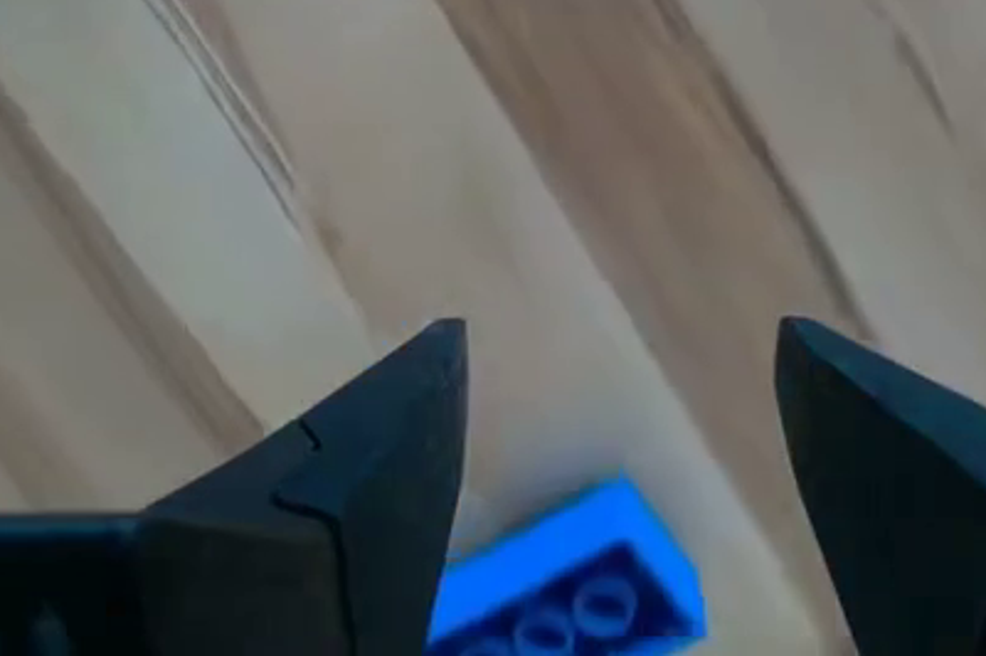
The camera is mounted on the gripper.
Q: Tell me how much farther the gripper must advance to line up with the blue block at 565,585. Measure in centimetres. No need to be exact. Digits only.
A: 4
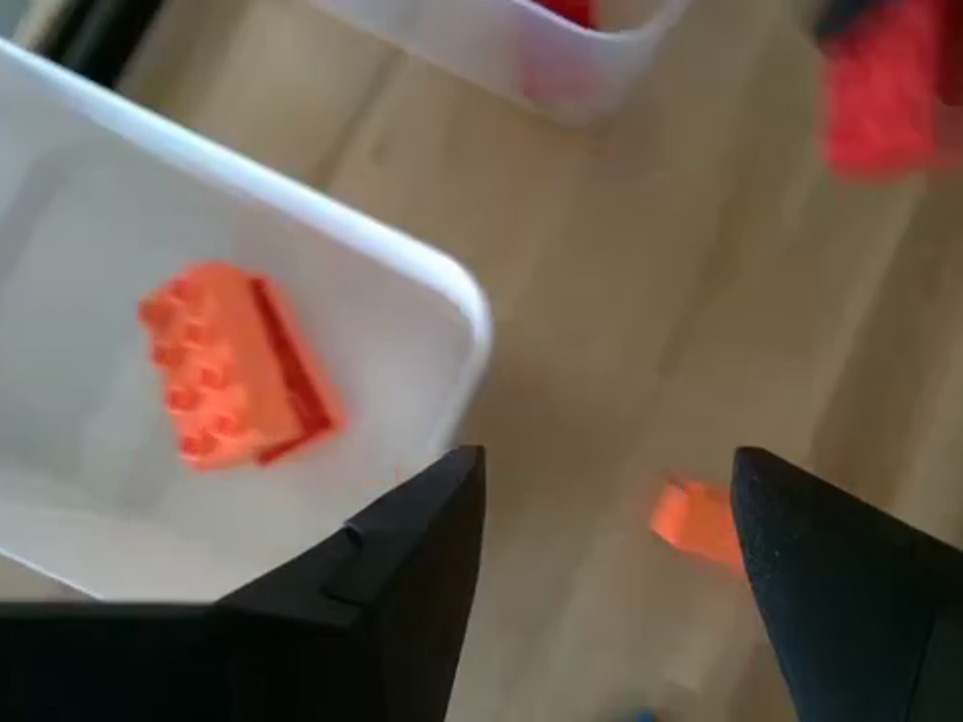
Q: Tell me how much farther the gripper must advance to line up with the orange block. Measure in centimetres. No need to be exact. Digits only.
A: 10
